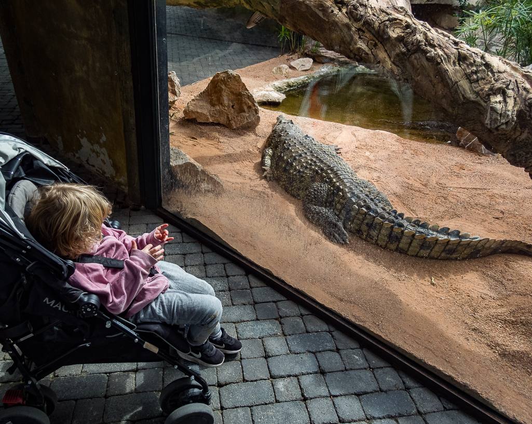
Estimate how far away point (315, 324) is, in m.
2.707
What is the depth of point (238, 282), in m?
2.977
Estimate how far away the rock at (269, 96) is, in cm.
378.5
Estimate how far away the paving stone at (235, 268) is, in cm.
309.6
